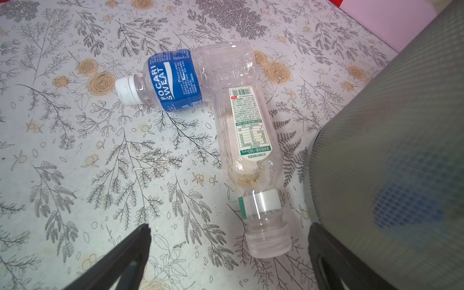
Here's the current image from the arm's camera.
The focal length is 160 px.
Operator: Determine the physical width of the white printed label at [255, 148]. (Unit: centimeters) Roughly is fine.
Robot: 3
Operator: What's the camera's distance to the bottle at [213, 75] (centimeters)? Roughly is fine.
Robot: 18
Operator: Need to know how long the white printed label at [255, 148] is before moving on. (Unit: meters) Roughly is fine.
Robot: 0.08
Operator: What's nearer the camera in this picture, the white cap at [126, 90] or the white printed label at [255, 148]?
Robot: white printed label
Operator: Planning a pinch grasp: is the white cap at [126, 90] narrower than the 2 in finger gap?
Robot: yep
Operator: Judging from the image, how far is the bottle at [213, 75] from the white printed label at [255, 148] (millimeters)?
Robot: 94
